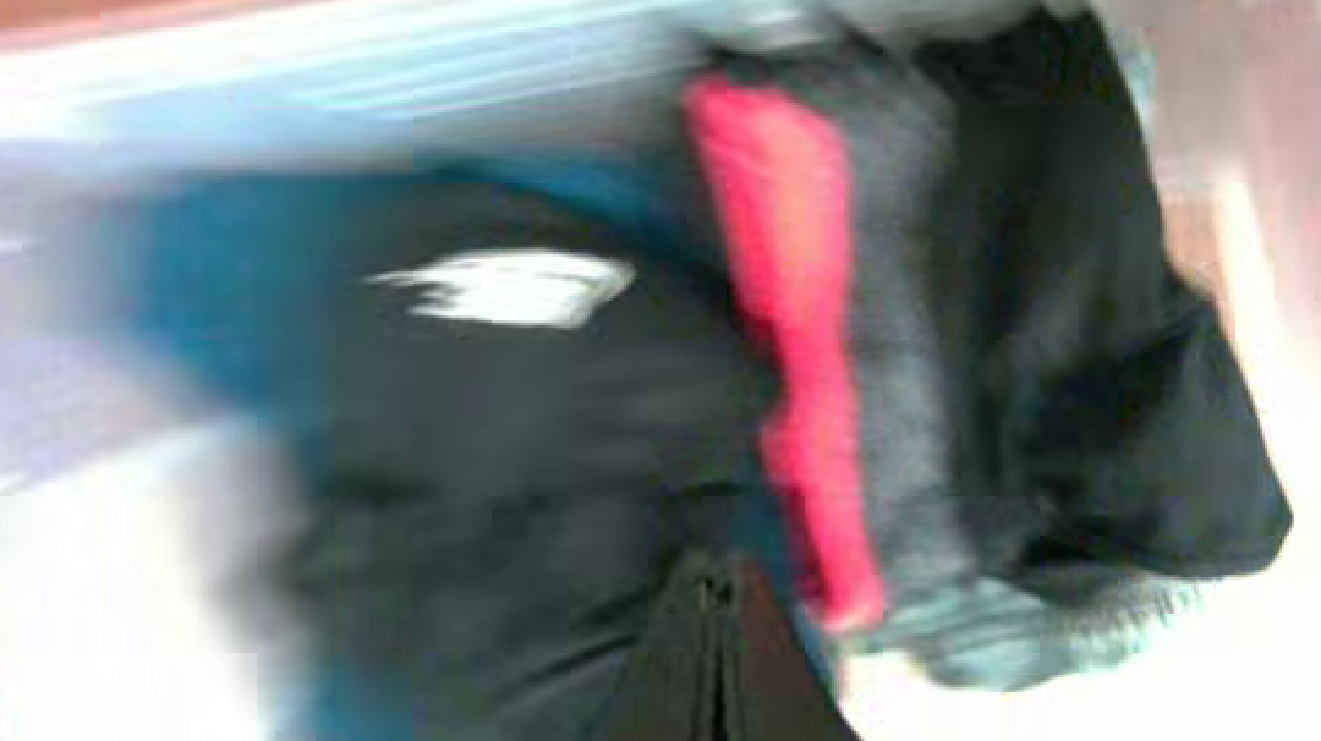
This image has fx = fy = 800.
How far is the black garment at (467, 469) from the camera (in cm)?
22.8
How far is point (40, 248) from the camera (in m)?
0.222
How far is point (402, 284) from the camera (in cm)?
22.2
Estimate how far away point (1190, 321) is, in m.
0.258
